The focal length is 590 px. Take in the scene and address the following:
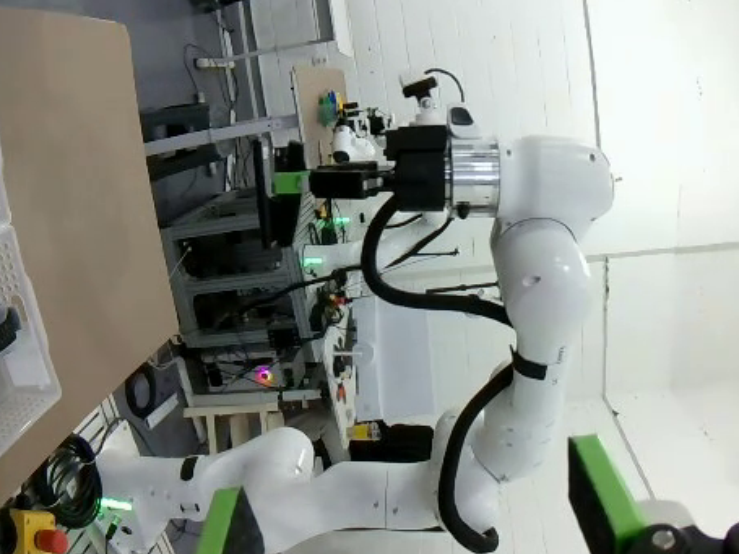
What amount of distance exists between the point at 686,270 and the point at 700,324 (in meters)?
0.413

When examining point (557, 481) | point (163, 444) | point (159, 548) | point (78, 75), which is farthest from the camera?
point (557, 481)

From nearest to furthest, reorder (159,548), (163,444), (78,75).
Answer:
(78,75) < (159,548) < (163,444)

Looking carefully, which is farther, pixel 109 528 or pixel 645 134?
pixel 645 134

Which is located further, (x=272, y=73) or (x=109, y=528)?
(x=272, y=73)

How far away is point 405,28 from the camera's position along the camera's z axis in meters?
3.477

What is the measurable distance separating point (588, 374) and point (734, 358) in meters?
1.119

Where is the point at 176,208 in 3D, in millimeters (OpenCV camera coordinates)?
(-958, -345, 2809)

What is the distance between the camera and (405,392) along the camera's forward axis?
7.876 feet

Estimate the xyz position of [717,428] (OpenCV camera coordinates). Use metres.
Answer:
(2.242, 0.950, 3.254)

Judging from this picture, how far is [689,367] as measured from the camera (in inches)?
146.88

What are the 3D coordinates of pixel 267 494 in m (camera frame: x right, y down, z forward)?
(-0.158, 0.332, 0.852)

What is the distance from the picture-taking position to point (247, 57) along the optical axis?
3497mm

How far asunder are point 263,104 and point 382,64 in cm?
84.5

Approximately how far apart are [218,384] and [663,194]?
2911 millimetres

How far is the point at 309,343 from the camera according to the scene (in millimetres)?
2634

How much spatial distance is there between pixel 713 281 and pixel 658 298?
41.9cm

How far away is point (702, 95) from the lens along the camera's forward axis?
3209mm

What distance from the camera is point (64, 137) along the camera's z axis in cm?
79.8

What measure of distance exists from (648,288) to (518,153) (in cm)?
347.7

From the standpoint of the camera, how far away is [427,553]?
2957 millimetres

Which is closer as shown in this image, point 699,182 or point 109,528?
point 109,528

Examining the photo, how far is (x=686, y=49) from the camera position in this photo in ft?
10.335
